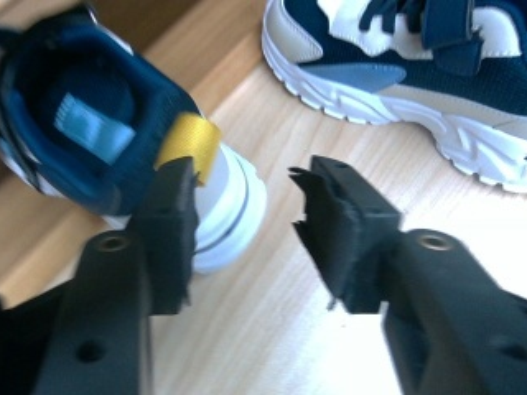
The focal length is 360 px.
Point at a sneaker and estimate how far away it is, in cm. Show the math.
Pixel: (78, 109)
Edge pixels: (61, 195), (164, 76)
Size in pixels = √((164 − 61)² + (195 − 76)²) = 157 px
True size ≈ 7.6 cm
Depth = focal length × true size / size in pixels = 360 × 7.6 / 157 = 17.4 cm
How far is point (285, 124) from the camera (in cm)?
25.4
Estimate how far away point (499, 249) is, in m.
0.21
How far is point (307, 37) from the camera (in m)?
0.23
